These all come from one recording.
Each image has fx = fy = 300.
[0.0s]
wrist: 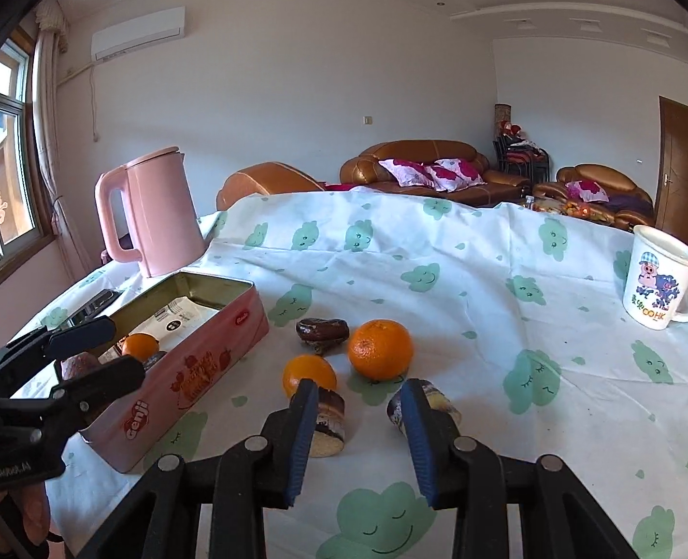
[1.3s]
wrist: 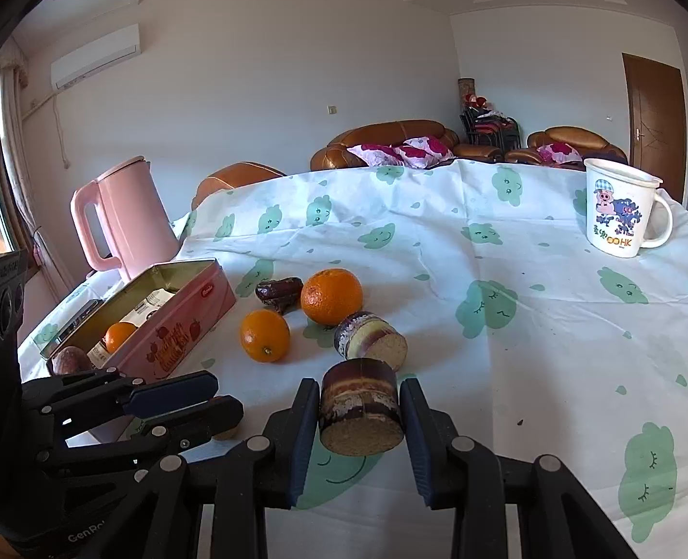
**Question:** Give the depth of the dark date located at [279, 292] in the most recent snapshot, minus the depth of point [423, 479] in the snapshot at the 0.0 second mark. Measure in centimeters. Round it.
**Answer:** 17 cm

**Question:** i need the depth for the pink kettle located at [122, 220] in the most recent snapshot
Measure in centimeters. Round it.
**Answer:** About 42 cm

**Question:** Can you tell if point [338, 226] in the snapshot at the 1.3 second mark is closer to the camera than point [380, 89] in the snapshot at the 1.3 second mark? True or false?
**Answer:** True

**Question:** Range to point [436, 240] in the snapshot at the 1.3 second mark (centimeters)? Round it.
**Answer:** About 30 cm

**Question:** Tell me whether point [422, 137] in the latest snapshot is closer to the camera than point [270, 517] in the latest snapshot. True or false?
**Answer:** False

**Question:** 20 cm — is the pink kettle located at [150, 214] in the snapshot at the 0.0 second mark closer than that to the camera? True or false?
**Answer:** False

